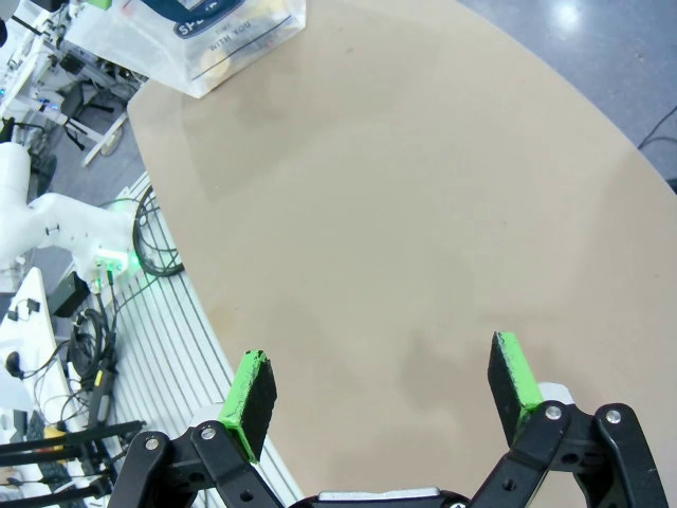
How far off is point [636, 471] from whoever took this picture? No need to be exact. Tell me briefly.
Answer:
Somewhere near 2 in.
